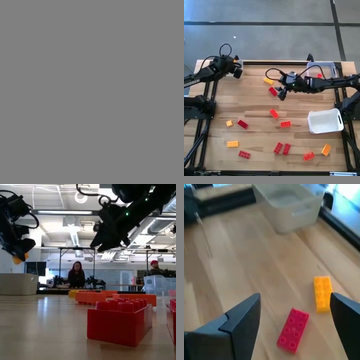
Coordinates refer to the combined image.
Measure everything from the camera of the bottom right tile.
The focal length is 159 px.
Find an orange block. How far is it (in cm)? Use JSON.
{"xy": [322, 294], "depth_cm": 28.0}
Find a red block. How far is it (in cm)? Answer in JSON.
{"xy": [293, 328], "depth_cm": 24.7}
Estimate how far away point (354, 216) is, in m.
1.929
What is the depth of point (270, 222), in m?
0.424
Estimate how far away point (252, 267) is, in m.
0.347
